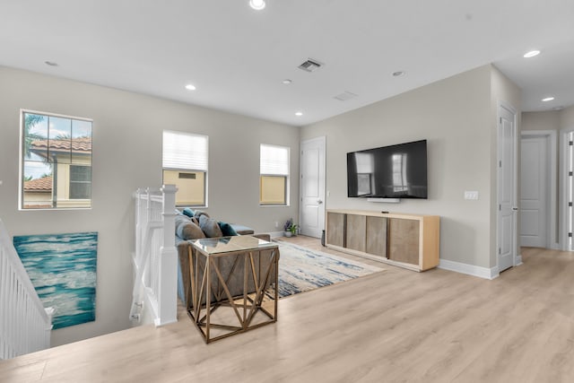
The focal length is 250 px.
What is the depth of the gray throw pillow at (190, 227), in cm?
252.5
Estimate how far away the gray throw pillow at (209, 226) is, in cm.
272.1
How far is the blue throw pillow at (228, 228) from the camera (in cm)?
281.8
